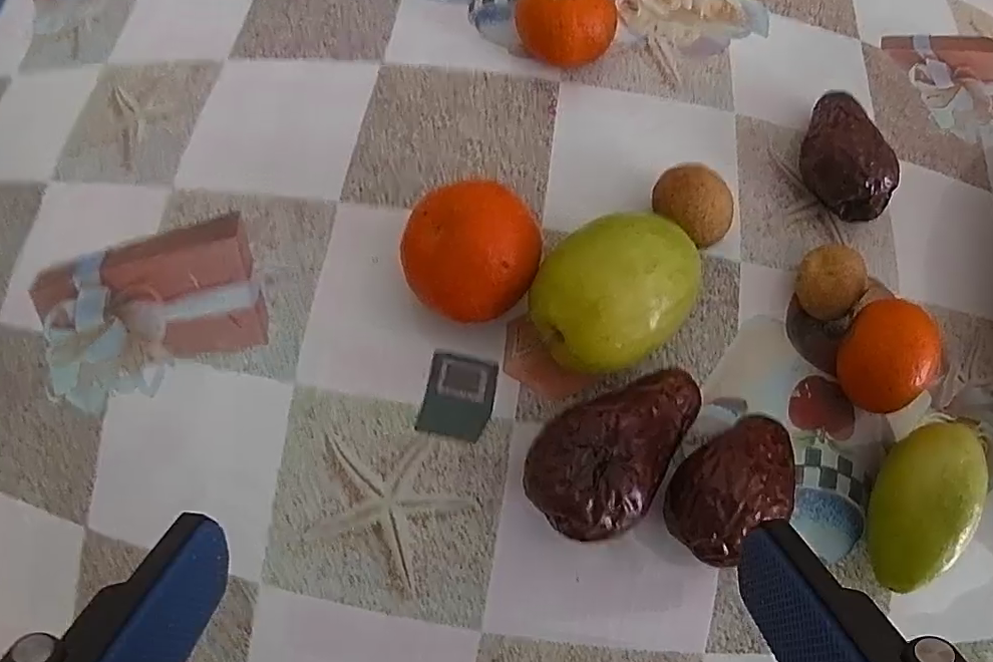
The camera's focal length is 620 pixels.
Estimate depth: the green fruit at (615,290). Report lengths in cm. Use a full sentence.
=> The green fruit at (615,290) sits 14.8cm from the camera.
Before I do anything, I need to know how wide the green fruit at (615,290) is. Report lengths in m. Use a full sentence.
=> A gripper closing on the green fruit at (615,290) needs an opening of about 0.048m.
